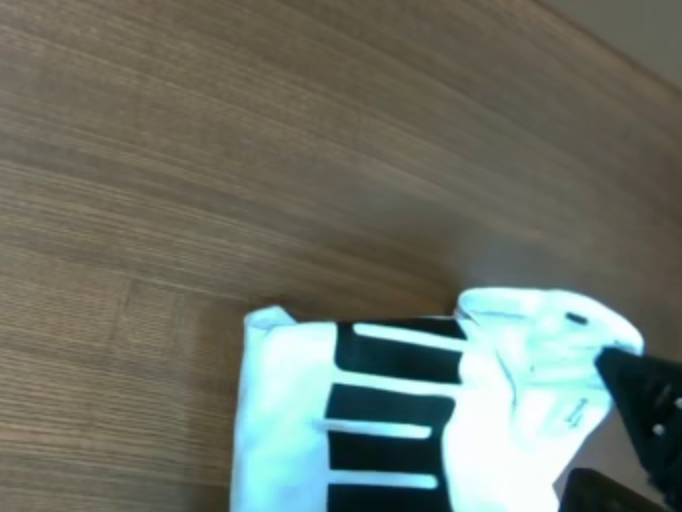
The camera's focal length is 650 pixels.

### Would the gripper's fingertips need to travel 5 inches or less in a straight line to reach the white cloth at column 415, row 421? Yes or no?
no

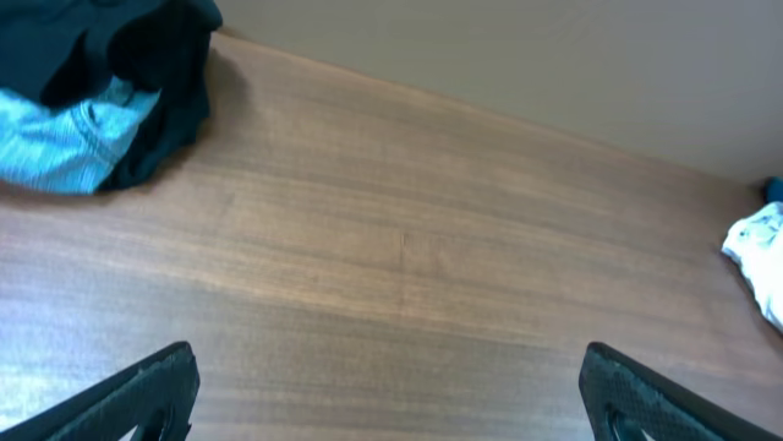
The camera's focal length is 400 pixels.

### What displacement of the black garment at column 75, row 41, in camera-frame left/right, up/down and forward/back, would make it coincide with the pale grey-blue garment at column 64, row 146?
left 0.4 inches, down 3.0 inches, forward 0.1 inches

